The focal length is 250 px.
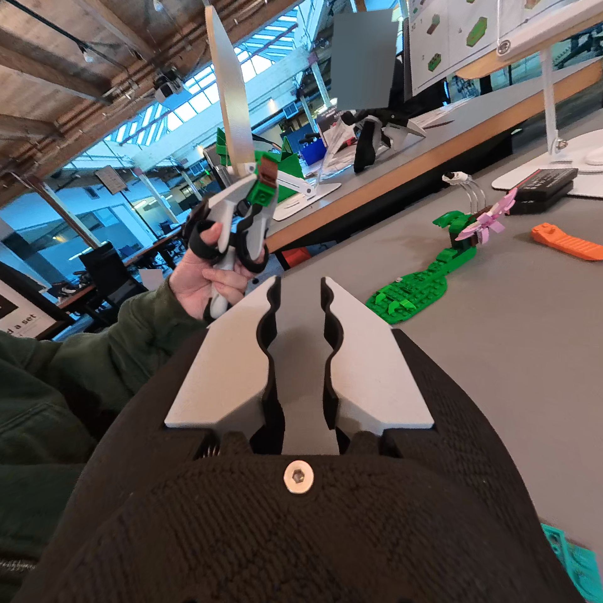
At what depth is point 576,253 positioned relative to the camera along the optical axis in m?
0.222

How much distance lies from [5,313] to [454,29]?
3.180ft

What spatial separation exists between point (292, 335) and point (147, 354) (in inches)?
7.29

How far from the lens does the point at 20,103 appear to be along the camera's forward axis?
3.982m

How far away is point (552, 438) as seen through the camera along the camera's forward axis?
0.139 m

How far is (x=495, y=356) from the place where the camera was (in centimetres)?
18.9

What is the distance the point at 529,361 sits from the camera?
176mm

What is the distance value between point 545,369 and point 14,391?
0.427 meters

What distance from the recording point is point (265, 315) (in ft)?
0.336

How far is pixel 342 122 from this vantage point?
598mm

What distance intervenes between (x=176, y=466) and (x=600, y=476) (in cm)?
18.9

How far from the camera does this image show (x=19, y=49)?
322.1 centimetres

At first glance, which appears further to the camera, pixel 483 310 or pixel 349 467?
pixel 483 310

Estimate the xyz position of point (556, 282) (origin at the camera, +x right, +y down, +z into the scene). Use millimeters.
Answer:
(215, -16, 213)

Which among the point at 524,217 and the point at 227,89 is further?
the point at 227,89

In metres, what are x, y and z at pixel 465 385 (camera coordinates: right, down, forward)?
(0.118, 0.061, 0.182)

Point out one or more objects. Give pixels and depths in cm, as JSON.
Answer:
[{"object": "grey table", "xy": [489, 375], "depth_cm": 18.1}, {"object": "green sleeve", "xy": [81, 359], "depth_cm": 30.7}, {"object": "orange brick separator", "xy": [567, 243], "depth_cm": 23.3}, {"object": "instruction sheet", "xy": [457, 35], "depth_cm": 33.2}]

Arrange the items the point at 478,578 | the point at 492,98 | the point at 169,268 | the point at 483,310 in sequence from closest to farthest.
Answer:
the point at 478,578 < the point at 483,310 < the point at 492,98 < the point at 169,268
